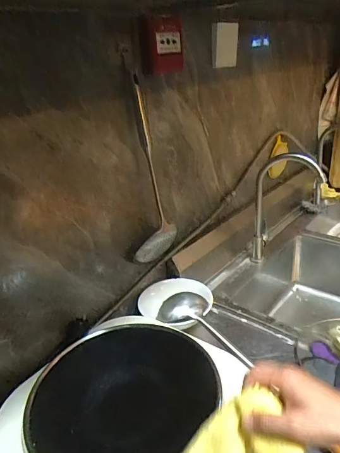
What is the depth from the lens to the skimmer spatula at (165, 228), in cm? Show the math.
Edge pixels: (136, 74), (139, 263)
Real size across the line of sight ≈ 36.1 cm
Apparent size = sqrt((139 - 136)^2 + (263 - 74)^2) = 189 px
Focal length ≈ 350 px
Depth = focal length * real size / apparent size = 350 * 36.1 / 189 = 66.9 cm
